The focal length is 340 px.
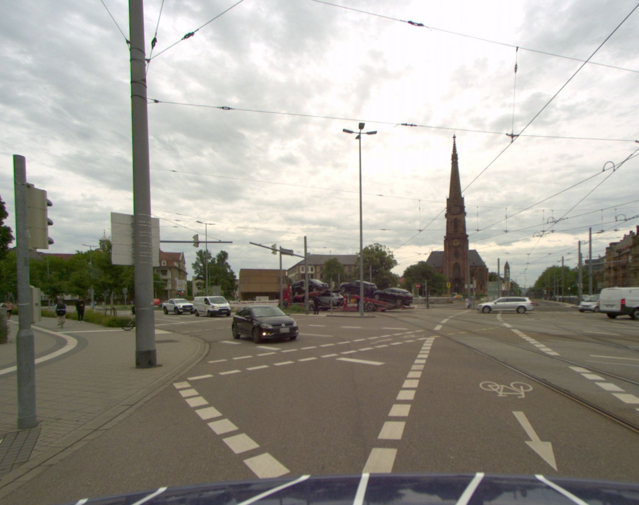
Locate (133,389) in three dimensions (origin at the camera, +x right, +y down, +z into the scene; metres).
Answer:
(-3.66, 2.77, 7.01)

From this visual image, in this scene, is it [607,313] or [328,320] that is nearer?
[607,313]

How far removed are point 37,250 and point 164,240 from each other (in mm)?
4911

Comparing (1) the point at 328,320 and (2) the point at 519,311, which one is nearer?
(1) the point at 328,320

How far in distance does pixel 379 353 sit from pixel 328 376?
2.90 m

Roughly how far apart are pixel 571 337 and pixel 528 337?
4.86ft

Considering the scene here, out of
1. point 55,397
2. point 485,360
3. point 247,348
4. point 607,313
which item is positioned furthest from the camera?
point 607,313

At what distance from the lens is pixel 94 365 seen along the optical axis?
32.1 feet

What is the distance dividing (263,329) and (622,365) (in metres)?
10.8

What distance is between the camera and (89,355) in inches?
452

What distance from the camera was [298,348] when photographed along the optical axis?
11702 millimetres

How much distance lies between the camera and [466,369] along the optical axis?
675cm

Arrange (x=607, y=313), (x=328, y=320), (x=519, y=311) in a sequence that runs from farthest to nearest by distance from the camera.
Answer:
(x=519, y=311) > (x=328, y=320) > (x=607, y=313)

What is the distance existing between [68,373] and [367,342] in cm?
852

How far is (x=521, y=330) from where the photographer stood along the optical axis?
1377 cm

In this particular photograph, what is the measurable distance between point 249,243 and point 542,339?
2190 centimetres

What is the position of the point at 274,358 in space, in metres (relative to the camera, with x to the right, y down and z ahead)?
(-1.29, 3.16, 10.02)

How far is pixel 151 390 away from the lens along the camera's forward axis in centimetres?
697

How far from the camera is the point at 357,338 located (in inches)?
531

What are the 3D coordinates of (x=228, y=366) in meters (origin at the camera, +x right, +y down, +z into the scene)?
(-2.40, 3.09, 9.21)

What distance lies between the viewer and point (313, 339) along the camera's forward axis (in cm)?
1410

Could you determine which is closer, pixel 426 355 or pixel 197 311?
pixel 426 355

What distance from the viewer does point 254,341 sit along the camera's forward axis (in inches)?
503
